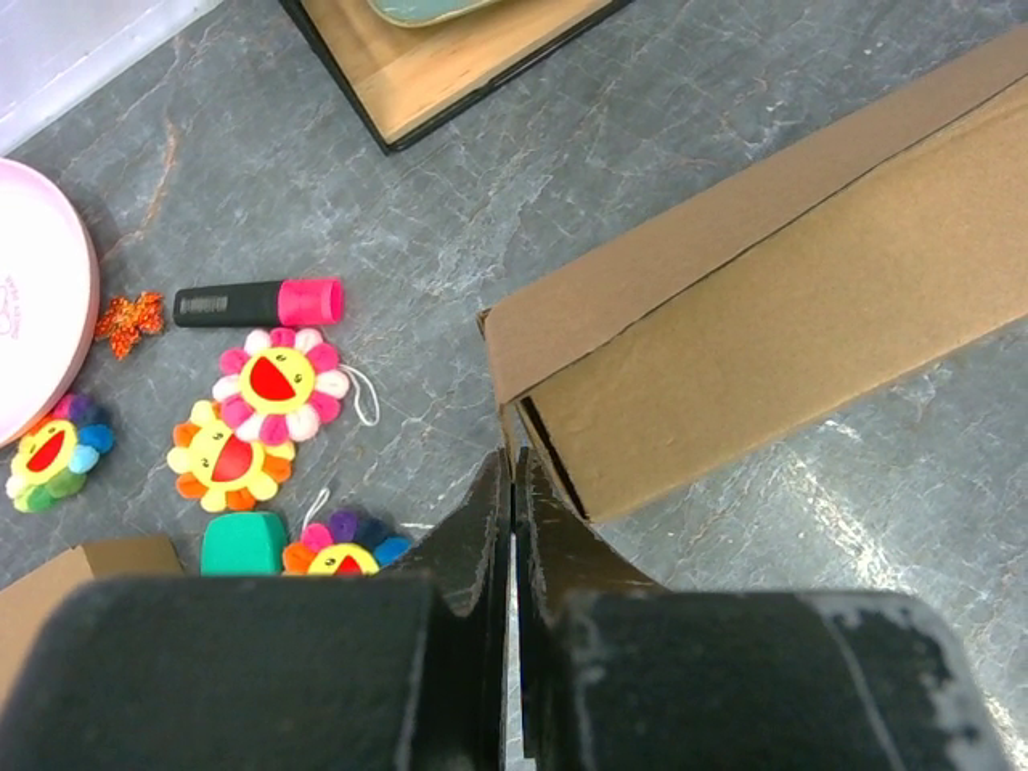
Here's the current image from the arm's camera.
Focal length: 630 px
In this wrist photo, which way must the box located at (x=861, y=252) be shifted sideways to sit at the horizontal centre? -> Left.
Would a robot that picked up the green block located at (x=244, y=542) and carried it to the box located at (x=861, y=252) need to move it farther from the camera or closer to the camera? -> Closer.
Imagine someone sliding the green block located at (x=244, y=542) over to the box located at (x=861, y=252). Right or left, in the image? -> Right.
